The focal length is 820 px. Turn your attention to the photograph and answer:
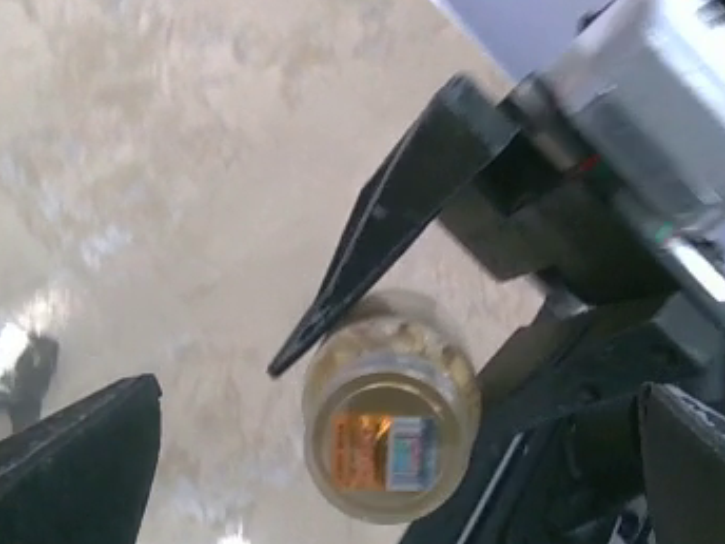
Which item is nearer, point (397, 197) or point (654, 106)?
point (654, 106)

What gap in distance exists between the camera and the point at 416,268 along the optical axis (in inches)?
21.47

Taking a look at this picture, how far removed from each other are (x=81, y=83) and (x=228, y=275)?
0.439ft

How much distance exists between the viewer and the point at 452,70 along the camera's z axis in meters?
0.649

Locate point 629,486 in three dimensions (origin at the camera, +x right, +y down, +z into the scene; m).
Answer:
(0.168, 0.135, 0.505)

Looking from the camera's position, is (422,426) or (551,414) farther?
(551,414)

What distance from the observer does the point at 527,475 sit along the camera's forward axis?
0.515 m

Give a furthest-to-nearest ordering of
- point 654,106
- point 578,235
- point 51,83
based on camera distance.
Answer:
point 51,83 > point 578,235 > point 654,106

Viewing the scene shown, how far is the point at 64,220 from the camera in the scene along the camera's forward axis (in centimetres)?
43.3

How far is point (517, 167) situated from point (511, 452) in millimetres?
332

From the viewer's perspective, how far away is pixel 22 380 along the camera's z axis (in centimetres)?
37.1

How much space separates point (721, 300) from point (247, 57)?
40.0cm

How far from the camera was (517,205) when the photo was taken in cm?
24.4

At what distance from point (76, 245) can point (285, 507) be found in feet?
0.562

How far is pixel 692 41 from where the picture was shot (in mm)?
147

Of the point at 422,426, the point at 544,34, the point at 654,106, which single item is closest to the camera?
the point at 654,106

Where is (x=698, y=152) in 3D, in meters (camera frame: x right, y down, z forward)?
(0.064, -0.023, 0.150)

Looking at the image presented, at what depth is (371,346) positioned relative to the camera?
8.59 inches

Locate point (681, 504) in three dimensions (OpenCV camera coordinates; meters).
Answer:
(0.047, 0.034, 0.117)

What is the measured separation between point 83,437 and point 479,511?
41.6 cm

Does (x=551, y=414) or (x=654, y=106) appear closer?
(x=654, y=106)

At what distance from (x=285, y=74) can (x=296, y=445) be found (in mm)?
248

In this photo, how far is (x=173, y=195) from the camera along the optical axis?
472 mm
